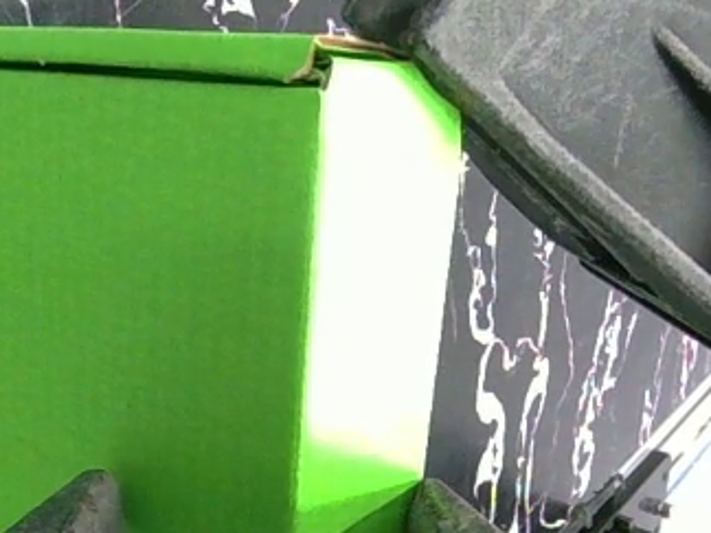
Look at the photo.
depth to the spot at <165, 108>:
13 centimeters
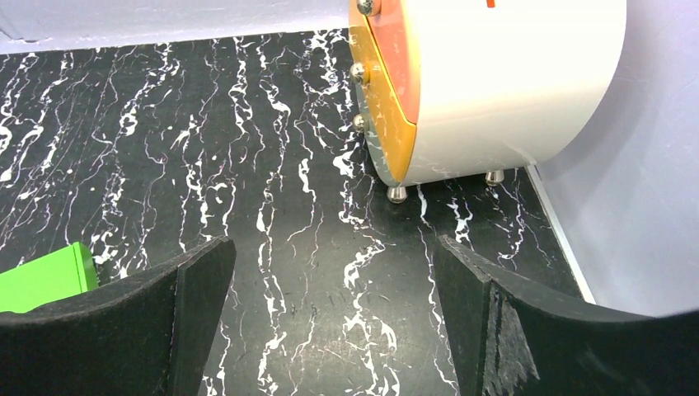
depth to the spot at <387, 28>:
29 centimeters
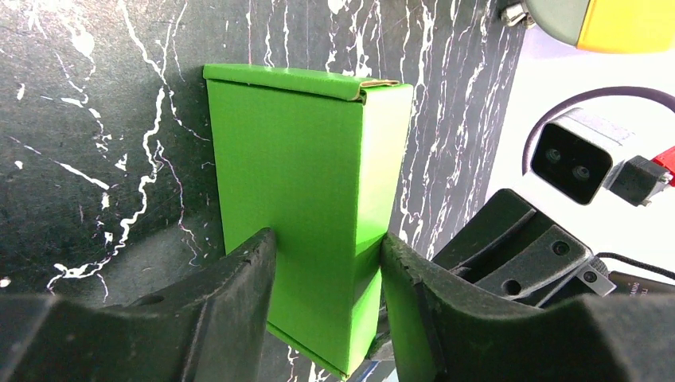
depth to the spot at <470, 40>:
38 centimeters
